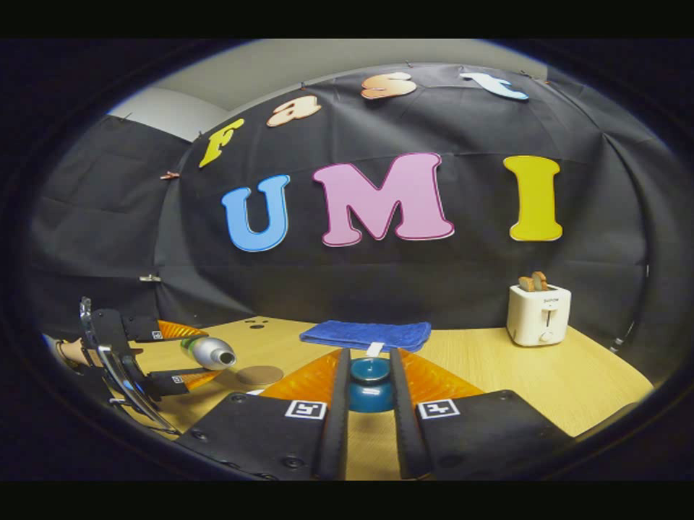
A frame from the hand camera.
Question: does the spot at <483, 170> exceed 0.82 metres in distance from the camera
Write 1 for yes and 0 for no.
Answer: 0

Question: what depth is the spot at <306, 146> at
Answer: 0.608 metres or so.

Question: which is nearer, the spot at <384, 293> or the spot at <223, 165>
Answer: the spot at <384, 293>

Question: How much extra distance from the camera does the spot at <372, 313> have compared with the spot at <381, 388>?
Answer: Around 0.547 metres, I think.

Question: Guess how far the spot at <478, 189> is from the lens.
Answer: About 0.425 metres from the camera.

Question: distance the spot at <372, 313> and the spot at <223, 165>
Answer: 0.950 metres or so.

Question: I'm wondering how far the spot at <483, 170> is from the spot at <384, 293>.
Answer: Estimated: 0.474 metres.

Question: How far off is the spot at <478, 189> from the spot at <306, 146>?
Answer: I'd say 0.533 metres.

